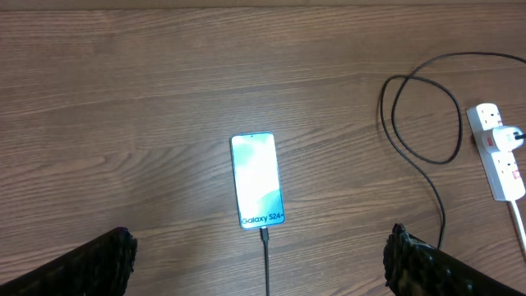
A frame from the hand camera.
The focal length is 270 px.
For my lab report, what is the width of the phone @ [255, 159]?
a. 0.127 meters b. 0.074 meters c. 0.218 meters d. 0.044 meters
b. 0.074 meters
Sanity check: how long is the phone @ [255, 159] really?
a. 0.101 meters b. 0.158 meters
b. 0.158 meters
Find the depth of the phone @ [255, 159].
a. 0.459 meters b. 0.212 meters
a. 0.459 meters
how far is the phone @ [255, 159] from the socket @ [499, 163] in real life
a. 1.299 meters b. 0.512 meters c. 0.321 meters d. 0.815 meters
b. 0.512 meters
